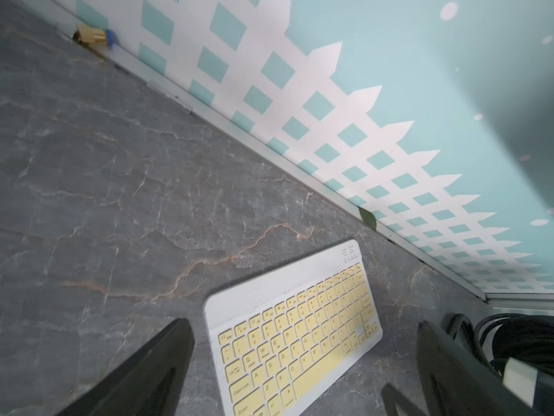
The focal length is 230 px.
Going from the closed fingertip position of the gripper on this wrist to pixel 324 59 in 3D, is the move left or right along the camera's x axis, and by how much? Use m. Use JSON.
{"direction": "right", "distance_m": 0.037}

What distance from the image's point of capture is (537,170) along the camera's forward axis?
0.847 feet

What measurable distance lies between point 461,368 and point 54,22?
39.3cm

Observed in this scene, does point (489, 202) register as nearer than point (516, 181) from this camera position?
No

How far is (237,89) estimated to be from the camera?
0.914 ft

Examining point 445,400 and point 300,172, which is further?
point 300,172

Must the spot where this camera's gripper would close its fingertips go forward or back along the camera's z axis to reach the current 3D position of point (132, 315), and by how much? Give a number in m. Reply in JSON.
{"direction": "forward", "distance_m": 0.120}

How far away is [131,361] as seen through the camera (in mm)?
78

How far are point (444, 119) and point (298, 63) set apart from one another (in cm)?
16.8

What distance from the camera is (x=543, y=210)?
1.026ft

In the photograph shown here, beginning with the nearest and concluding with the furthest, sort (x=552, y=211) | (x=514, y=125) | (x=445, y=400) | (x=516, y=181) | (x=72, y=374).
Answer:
(x=445, y=400) < (x=72, y=374) < (x=514, y=125) < (x=516, y=181) < (x=552, y=211)

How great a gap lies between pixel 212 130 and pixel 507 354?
611 millimetres

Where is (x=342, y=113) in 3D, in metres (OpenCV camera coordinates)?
(0.078, -0.105, 0.264)

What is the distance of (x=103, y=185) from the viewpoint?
227 mm

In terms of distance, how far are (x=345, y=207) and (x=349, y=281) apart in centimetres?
12.4

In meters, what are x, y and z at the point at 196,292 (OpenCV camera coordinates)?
(-0.079, 0.078, 0.245)

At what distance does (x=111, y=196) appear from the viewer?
0.748ft

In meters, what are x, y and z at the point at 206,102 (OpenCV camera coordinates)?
(-0.091, -0.129, 0.312)

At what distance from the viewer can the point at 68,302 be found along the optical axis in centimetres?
19.9

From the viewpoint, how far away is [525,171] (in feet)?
0.863

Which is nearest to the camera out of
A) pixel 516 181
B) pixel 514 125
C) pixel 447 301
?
pixel 514 125

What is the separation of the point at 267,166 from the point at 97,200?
18.5cm

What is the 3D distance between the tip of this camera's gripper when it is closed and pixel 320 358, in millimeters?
246

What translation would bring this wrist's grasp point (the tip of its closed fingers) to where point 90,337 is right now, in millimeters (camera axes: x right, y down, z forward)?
(-154, 46, 105)

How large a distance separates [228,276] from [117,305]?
0.312 ft

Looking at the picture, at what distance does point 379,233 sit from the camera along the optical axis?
17.58 inches

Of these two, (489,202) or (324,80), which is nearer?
(324,80)
